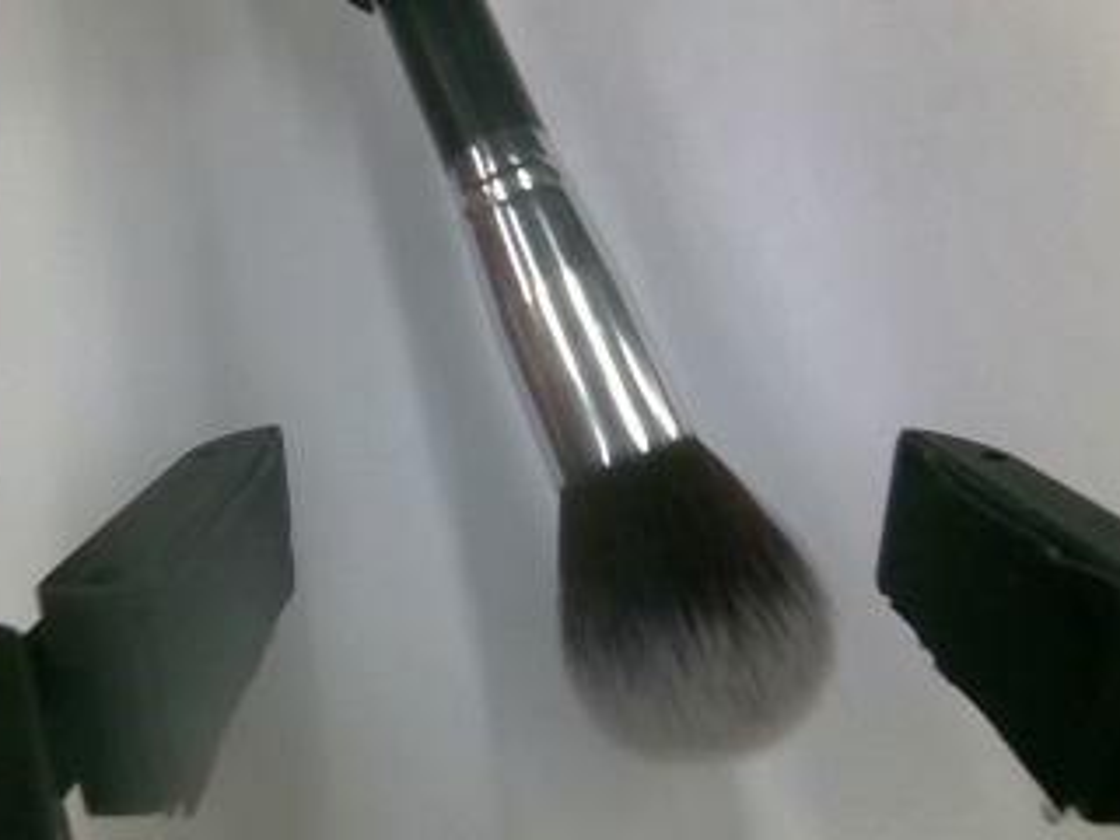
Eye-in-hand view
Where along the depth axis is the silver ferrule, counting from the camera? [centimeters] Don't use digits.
Ten centimetres.
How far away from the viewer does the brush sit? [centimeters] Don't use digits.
Nine centimetres.
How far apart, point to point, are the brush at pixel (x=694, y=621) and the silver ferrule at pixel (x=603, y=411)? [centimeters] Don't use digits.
Three centimetres.
